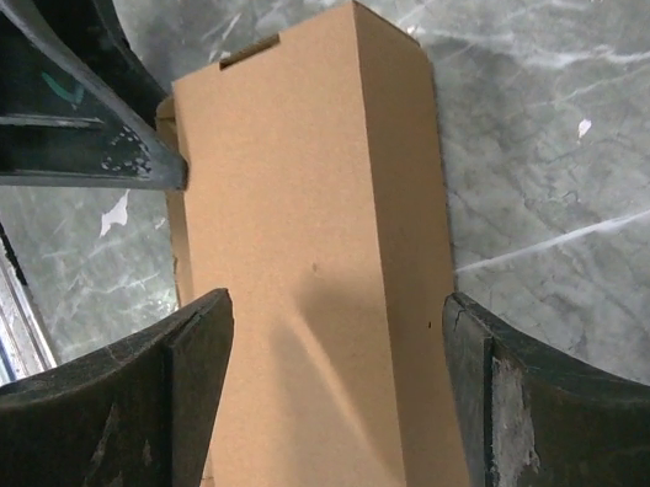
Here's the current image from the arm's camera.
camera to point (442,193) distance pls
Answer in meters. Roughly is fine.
0.18 meters.
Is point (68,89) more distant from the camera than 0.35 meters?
No.
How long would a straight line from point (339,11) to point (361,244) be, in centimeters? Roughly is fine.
7 centimeters.
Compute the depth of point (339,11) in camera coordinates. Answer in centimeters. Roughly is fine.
15 centimeters.
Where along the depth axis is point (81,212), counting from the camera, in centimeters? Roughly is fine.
34 centimeters.
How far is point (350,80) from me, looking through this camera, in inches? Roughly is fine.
6 inches.
